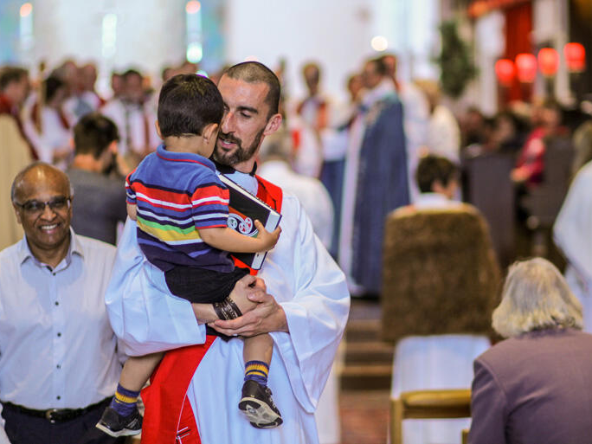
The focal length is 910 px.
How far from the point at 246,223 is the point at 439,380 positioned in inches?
132

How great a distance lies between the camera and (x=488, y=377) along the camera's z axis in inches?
124

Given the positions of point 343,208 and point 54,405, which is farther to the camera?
point 343,208

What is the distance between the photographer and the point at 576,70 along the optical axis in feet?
47.0

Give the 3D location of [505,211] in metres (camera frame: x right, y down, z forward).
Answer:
(2.20, -0.11, 9.57)

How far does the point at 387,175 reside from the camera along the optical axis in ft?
27.2

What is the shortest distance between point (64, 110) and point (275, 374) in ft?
23.0

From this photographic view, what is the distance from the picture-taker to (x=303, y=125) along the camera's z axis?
966cm

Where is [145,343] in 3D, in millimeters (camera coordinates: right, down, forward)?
(-423, 342, 2580)

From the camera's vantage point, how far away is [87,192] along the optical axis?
434cm

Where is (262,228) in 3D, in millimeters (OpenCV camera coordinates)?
(-95, 20, 2604)

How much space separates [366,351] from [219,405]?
515 centimetres

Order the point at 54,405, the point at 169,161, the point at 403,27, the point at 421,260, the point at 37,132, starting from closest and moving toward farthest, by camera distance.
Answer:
the point at 169,161, the point at 54,405, the point at 421,260, the point at 37,132, the point at 403,27

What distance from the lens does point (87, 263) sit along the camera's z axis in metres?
3.28

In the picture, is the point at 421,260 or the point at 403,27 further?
the point at 403,27

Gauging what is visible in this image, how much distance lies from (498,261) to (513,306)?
247 inches

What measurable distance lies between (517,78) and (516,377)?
14.7 metres

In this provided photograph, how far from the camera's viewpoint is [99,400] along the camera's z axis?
3184mm

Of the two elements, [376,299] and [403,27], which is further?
[403,27]

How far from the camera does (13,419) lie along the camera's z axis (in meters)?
3.16

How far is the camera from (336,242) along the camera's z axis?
357 inches

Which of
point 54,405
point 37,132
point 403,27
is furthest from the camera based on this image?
point 403,27

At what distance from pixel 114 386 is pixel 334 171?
604cm
